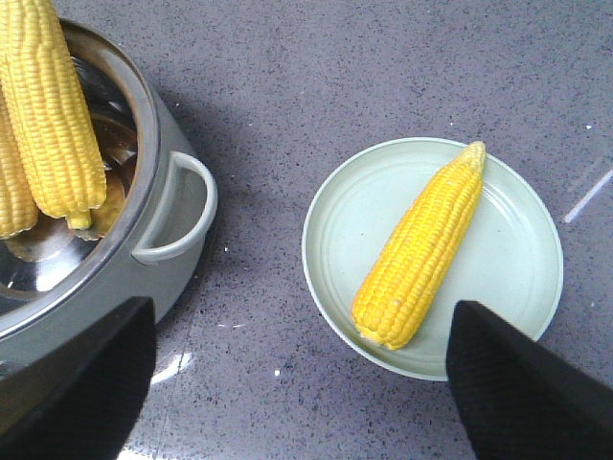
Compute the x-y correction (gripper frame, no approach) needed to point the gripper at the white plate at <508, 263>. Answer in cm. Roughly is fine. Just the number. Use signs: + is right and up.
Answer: [16, -10]
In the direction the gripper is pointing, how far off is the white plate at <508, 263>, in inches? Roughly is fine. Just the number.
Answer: 9
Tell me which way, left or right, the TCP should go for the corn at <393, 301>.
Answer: right
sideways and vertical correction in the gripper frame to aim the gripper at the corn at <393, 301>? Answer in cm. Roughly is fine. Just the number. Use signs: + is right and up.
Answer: [6, -10]
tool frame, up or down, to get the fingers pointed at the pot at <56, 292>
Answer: down
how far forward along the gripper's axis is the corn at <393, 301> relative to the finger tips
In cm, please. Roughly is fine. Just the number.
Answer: 19
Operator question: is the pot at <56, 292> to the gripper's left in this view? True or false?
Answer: true
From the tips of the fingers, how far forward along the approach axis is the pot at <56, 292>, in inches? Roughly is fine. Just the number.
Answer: 5
